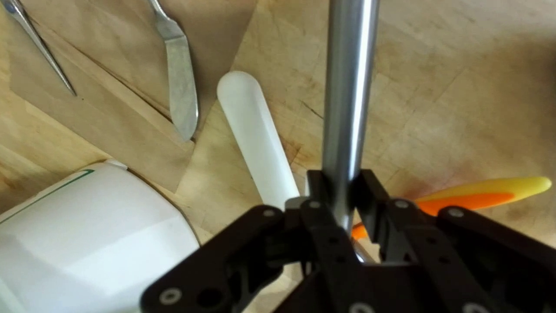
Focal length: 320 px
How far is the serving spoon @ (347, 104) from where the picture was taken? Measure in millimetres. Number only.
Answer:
138
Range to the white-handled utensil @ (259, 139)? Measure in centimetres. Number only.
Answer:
21.1
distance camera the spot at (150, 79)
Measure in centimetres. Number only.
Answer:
22.6
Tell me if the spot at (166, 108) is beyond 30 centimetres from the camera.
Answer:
no
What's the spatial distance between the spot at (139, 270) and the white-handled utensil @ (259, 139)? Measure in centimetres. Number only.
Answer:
13.5
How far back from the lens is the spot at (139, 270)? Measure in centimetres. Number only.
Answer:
23.7
